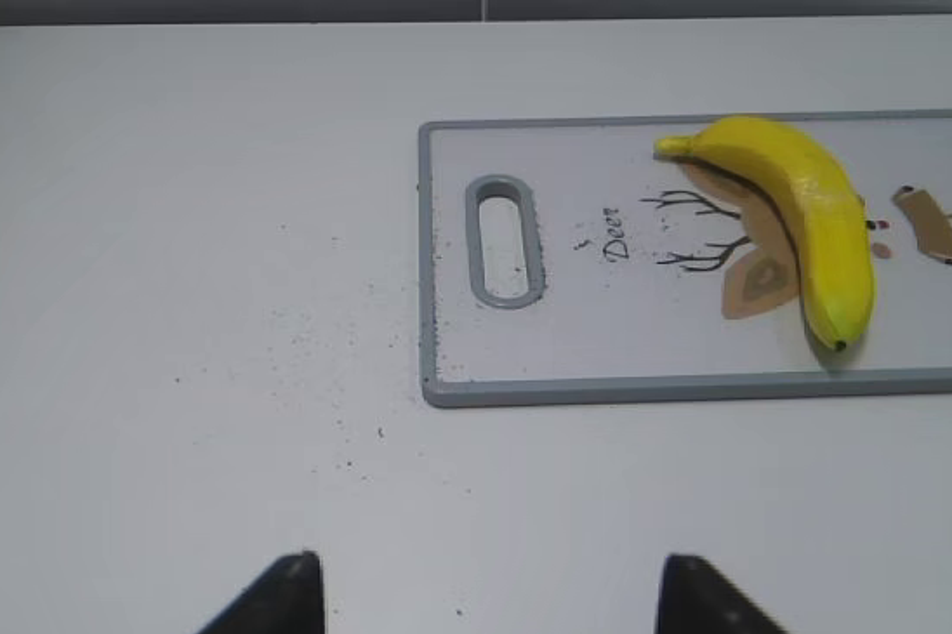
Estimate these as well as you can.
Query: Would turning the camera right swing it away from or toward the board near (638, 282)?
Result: Toward
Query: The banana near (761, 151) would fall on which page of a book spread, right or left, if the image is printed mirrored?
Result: Left
